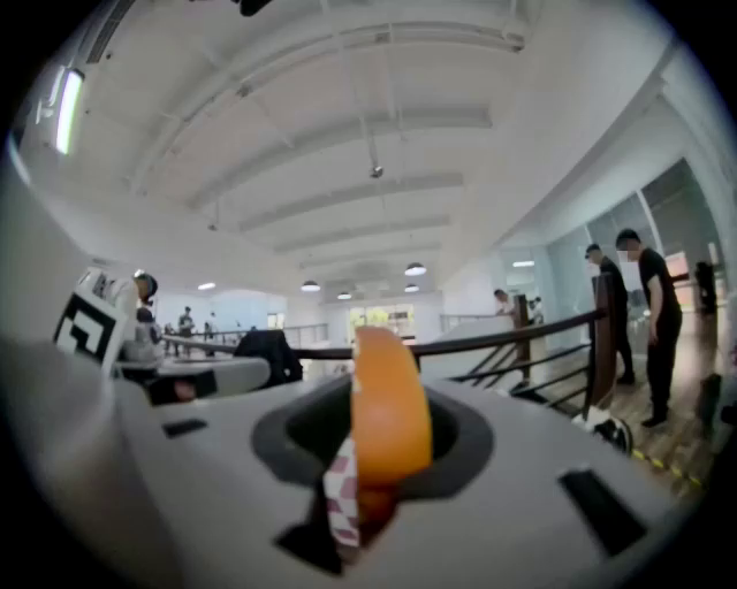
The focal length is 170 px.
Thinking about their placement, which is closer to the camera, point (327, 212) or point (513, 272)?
point (513, 272)

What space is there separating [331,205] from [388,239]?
2.170 metres

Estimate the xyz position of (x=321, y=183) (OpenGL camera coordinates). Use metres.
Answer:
(-0.966, 2.118, -3.000)

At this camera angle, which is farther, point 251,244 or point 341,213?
point 251,244

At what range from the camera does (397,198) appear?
3469 millimetres

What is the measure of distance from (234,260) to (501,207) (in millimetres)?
6786

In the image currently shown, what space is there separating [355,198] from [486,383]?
393.8 centimetres

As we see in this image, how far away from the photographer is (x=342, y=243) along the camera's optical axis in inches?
201.12

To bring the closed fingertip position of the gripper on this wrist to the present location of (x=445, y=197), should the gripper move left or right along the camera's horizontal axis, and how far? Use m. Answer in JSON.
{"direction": "right", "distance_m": 1.634}

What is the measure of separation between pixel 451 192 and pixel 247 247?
589.9 centimetres

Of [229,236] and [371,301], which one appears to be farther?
[371,301]

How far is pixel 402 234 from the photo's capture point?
15.597 feet

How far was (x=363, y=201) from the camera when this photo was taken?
3.567 metres

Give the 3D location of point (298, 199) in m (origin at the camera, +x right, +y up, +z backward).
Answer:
(-1.581, 2.014, -3.365)

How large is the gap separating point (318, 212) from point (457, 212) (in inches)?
134.90

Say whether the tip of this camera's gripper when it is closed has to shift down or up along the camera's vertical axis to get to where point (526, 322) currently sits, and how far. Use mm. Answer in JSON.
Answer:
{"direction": "down", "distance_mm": 373}

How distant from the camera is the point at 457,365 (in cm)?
210.4

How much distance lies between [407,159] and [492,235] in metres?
1.903

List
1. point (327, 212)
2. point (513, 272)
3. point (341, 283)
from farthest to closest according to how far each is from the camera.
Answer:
point (341, 283), point (327, 212), point (513, 272)

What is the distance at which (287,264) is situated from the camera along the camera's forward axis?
583.8 centimetres

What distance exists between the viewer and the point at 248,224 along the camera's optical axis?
149.98 inches

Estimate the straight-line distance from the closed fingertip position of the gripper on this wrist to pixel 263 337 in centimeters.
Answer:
100.8

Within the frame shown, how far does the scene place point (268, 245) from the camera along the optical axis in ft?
16.568

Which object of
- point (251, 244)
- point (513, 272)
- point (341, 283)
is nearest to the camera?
point (513, 272)

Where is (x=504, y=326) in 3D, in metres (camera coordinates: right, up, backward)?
(1.937, -0.501, -2.131)

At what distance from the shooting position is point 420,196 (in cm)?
338.7

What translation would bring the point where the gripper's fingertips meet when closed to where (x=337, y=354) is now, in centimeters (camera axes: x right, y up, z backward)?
(-19.0, -32.2, -87.5)
